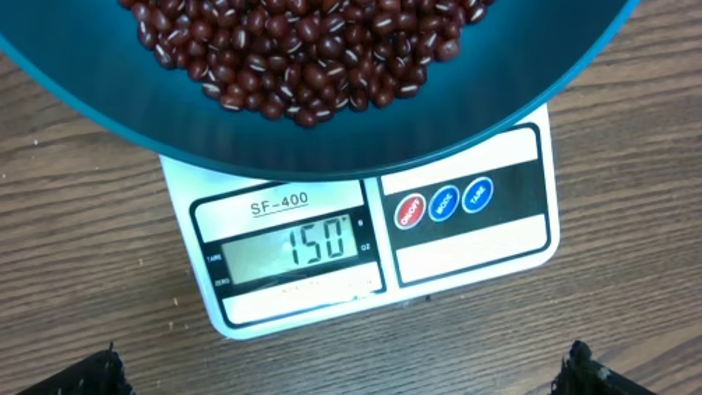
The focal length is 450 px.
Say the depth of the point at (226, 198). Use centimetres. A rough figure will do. 18 cm
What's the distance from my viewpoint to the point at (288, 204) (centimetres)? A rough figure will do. 18 cm
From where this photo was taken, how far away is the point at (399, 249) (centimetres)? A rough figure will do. 19 cm
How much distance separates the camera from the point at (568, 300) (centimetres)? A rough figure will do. 21 cm
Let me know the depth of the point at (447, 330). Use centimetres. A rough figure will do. 21 cm
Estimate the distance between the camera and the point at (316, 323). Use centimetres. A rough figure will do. 20 cm
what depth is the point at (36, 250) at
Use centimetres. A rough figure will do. 19 cm
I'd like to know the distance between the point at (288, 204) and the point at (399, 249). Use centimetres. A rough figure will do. 5 cm
